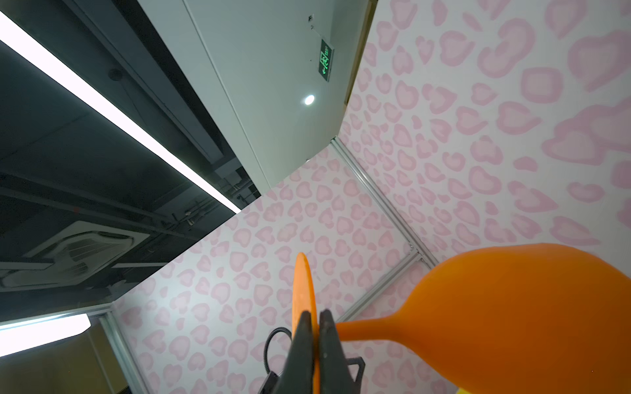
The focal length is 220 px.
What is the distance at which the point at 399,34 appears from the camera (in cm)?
49.0

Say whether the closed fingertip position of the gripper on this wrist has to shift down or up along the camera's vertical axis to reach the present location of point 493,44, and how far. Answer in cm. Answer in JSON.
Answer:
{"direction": "up", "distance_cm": 28.8}

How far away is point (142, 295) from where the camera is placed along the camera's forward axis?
79.4 centimetres

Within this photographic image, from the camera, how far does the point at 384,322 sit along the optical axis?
11.2cm

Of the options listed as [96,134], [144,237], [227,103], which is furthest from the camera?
[144,237]

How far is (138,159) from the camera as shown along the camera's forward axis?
2.632 m

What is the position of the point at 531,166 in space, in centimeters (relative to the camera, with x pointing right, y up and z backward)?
(40.4, 5.5, -40.8)

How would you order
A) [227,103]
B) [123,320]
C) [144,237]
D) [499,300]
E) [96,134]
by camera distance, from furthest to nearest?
[144,237], [96,134], [227,103], [123,320], [499,300]

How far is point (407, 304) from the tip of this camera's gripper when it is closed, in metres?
0.059

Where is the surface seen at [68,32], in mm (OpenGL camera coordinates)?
(-1696, 1078, -1527)

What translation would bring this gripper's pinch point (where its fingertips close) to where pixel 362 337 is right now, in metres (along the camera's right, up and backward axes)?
(0.025, -0.013, -0.013)

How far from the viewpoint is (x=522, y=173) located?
0.427 meters

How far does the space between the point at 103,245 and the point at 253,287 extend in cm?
252.0

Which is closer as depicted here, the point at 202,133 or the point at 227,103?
the point at 227,103

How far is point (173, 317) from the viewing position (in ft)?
2.578

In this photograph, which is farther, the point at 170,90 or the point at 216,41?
the point at 170,90

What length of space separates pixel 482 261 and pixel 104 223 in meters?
2.946

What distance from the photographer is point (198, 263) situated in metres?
0.838

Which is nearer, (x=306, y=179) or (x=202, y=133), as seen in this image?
(x=306, y=179)

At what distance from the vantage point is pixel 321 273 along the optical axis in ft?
2.796

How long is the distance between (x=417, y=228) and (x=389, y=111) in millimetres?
428

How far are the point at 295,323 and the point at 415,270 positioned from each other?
33.90 inches

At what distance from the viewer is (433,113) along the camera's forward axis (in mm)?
525

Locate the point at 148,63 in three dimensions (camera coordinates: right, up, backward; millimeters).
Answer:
(-1303, 992, -1735)

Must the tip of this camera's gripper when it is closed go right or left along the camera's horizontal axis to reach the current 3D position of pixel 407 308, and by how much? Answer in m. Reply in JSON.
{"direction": "right", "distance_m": 0.051}

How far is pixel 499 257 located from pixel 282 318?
81.8cm
